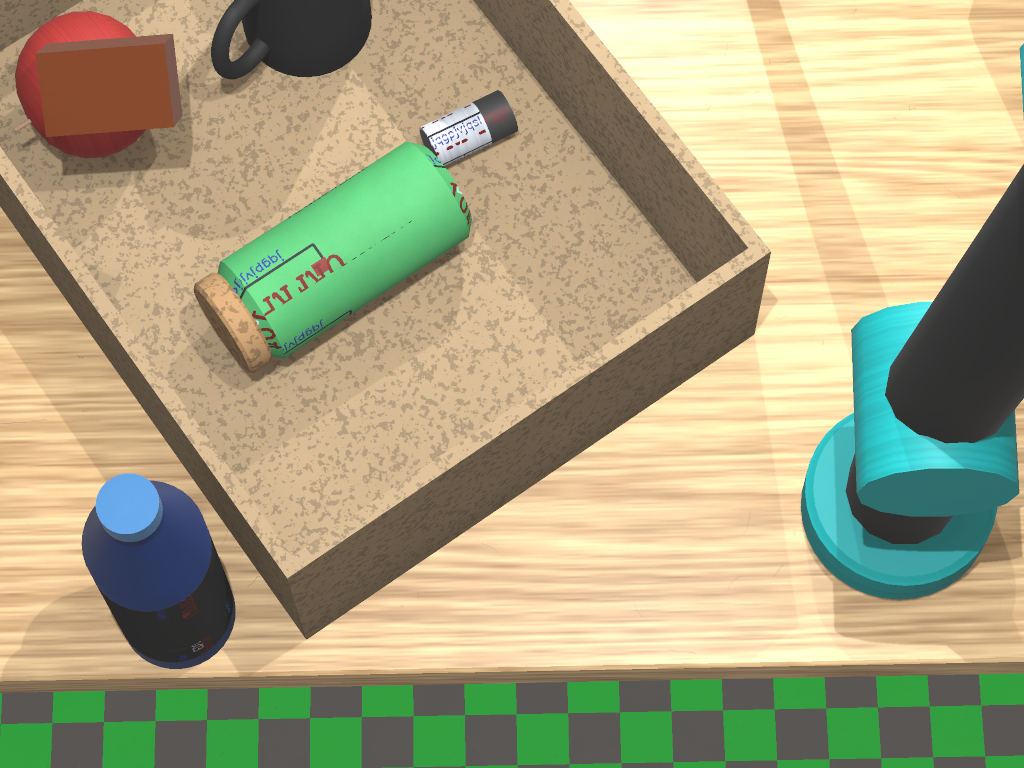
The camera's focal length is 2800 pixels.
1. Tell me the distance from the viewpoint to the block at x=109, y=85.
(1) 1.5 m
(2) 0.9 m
1
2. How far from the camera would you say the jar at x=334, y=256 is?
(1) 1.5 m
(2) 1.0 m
1
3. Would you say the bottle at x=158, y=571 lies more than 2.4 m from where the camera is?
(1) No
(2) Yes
1
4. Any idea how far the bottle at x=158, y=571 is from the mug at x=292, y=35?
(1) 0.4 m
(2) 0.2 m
1
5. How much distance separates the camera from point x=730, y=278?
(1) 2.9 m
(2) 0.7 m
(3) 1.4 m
3
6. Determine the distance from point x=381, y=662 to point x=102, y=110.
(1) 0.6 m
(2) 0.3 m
2
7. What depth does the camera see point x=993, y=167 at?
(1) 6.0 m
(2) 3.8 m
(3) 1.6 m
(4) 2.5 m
3
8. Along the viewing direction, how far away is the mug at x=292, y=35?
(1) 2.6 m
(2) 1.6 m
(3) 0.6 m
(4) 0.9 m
2
